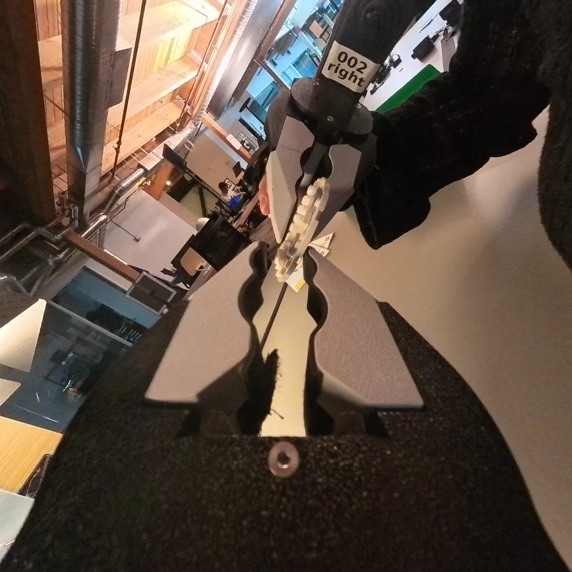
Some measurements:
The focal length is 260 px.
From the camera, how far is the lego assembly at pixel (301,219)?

About 14.3 cm from the camera.

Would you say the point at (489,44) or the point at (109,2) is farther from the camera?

I think the point at (109,2).

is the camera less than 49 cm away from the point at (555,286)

yes

